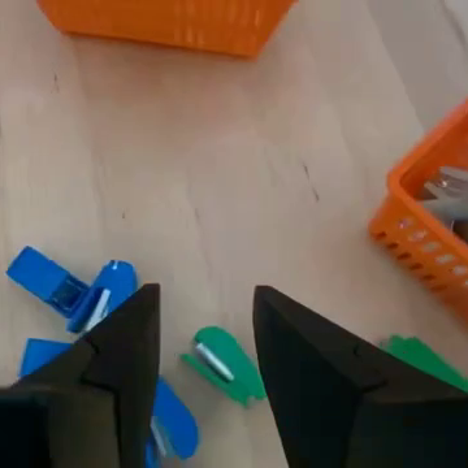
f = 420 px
How far are you from the small blue stapler removers seen at (x=64, y=289)? Measure from the fingertips. Report lengths in centimetres. Round it. Digits only.

10

